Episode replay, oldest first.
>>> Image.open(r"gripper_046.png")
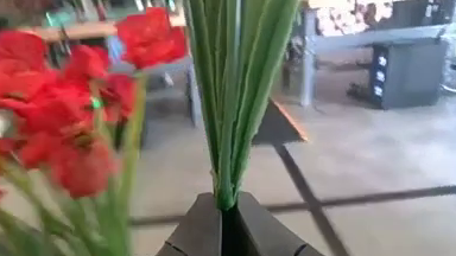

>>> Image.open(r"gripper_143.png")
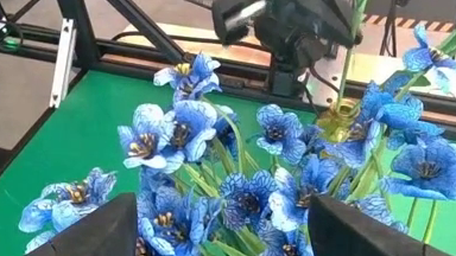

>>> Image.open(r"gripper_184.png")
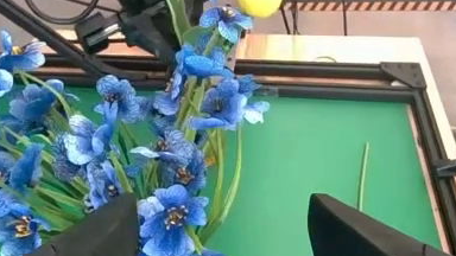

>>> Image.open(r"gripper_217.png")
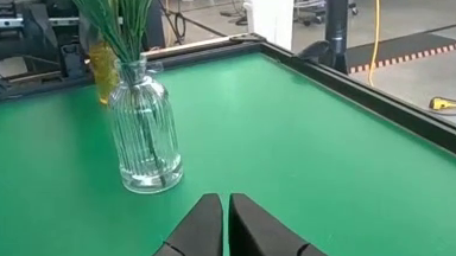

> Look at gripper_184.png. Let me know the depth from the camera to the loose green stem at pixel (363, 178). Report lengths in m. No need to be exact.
0.6 metres
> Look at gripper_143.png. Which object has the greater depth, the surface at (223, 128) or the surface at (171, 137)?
the surface at (223, 128)
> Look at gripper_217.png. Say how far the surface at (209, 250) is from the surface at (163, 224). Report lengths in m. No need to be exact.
0.3 metres
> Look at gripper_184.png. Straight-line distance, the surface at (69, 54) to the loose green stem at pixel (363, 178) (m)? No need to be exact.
0.5 metres
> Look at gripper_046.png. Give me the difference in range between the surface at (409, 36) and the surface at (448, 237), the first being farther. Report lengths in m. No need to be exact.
1.4 metres
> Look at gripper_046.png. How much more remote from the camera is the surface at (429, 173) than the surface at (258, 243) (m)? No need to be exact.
2.2 metres
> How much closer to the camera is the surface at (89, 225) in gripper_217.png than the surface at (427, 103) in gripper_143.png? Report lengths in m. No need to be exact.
0.3 metres
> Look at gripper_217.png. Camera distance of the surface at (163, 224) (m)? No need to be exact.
0.3 metres
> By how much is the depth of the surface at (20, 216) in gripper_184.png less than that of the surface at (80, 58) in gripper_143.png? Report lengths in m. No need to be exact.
0.5 metres
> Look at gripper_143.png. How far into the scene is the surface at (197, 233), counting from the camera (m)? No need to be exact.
0.1 metres
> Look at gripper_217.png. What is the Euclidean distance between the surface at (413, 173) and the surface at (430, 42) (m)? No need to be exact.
3.9 metres
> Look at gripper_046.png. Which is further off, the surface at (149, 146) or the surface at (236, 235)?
the surface at (149, 146)
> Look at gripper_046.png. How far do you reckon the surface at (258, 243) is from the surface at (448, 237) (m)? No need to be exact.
2.0 metres
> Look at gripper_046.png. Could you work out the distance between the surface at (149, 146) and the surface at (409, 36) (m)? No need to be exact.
2.2 metres
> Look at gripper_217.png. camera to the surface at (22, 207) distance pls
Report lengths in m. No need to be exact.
0.4 metres
